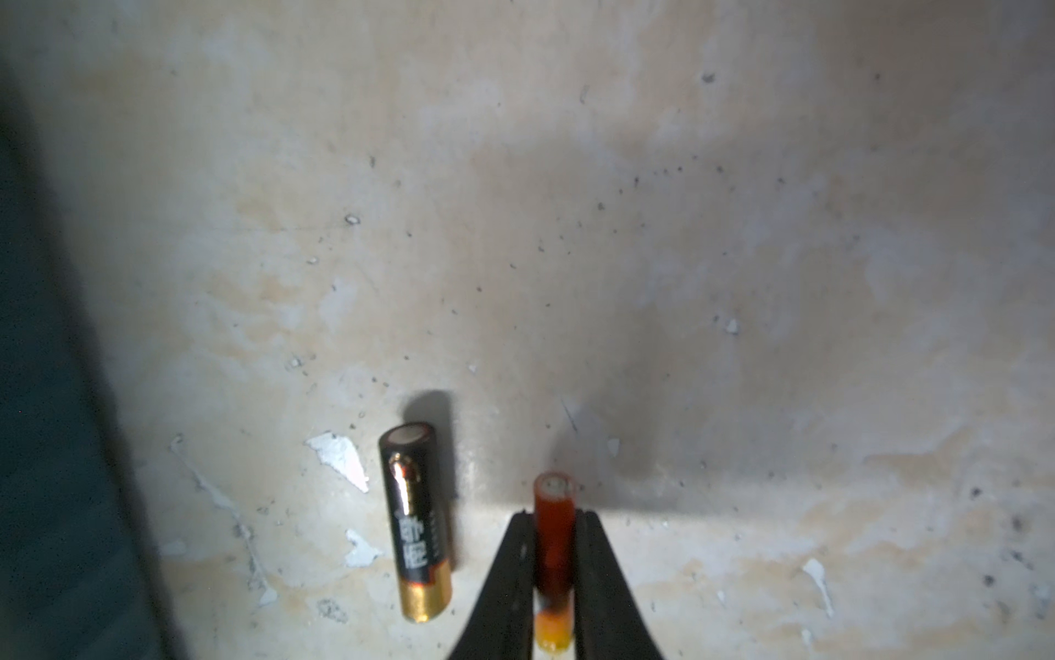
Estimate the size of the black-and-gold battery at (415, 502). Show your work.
Real size ≈ 5.0 cm
Edges: (405, 424), (432, 617)
Size in the image = √((432 - 405)² + (617 - 424)²) = 195 px
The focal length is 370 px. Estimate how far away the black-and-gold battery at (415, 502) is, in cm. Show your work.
Distance from the camera = focal length × real size / size in the image = 370 × 5.0 / 195 = 9.5 cm
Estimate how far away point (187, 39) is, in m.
0.09
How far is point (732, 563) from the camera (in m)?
0.11
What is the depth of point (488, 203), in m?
0.09
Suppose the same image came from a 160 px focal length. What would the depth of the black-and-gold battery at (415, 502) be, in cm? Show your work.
Distance from the camera = focal length × real size / size in the image = 160 × 5.0 / 195 = 4.1 cm
